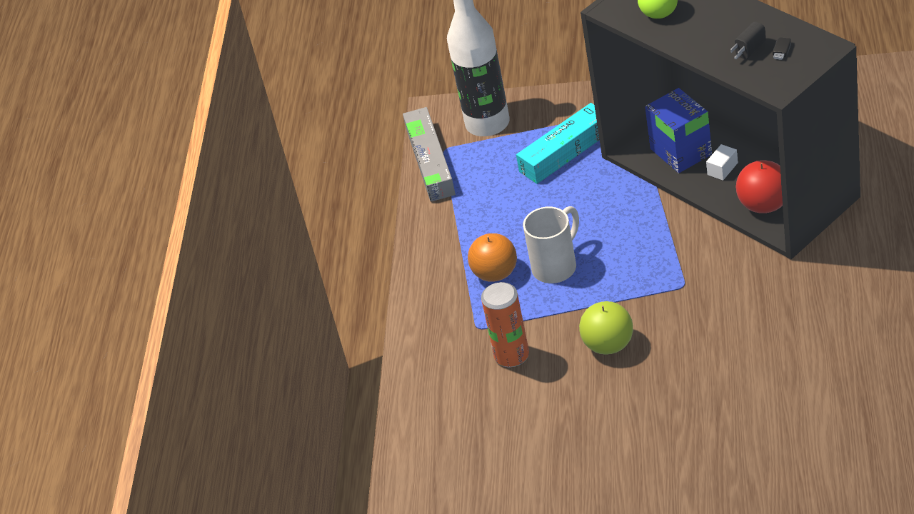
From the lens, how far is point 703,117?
10.294ft

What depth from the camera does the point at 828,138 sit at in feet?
9.658

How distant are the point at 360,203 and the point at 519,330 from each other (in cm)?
144.6

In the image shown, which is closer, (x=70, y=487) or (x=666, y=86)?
(x=666, y=86)

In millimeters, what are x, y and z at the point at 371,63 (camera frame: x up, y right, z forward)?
(448, -198, 4648)

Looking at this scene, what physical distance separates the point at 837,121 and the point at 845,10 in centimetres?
164.1

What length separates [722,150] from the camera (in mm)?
3157

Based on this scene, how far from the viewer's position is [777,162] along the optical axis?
3163 millimetres

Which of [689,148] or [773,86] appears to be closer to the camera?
[773,86]

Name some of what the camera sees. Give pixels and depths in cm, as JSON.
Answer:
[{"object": "can", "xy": [505, 324], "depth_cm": 289.4}, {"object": "mug", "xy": [551, 243], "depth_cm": 300.9}]

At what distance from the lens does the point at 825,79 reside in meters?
2.863

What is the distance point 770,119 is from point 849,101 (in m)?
0.223

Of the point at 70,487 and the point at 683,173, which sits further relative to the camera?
the point at 70,487

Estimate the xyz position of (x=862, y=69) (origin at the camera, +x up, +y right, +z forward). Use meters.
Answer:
(0.309, 0.668, 3.304)

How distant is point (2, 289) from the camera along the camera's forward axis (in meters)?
4.306

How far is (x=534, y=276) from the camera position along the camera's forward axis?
308.4cm

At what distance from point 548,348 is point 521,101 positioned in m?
0.571

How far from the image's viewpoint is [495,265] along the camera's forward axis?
304.5 cm
